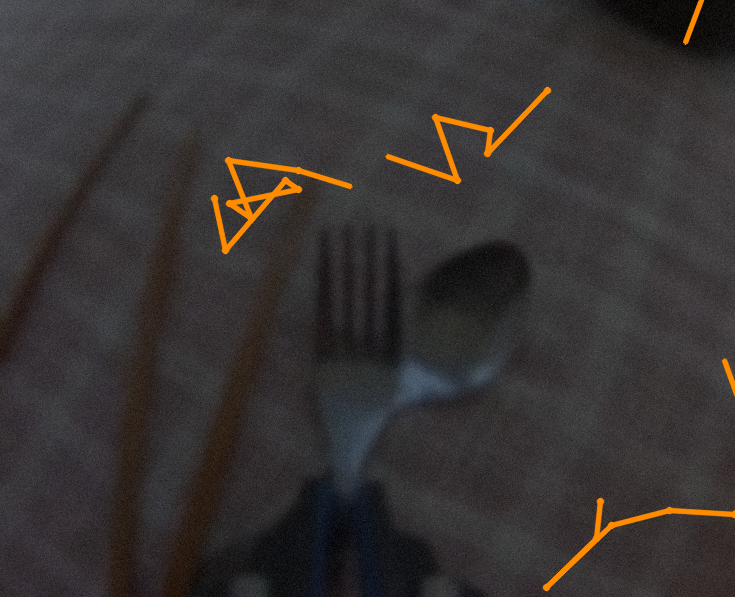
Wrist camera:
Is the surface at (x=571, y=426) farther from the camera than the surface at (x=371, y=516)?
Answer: yep
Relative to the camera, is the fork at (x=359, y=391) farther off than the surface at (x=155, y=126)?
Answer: nope
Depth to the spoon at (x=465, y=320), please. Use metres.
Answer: roughly 0.136 m
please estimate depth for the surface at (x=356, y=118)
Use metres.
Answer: roughly 0.178 m
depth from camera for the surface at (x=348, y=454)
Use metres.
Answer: roughly 0.127 m
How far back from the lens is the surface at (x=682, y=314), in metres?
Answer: roughly 0.142 m
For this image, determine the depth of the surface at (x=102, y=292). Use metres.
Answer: roughly 0.156 m
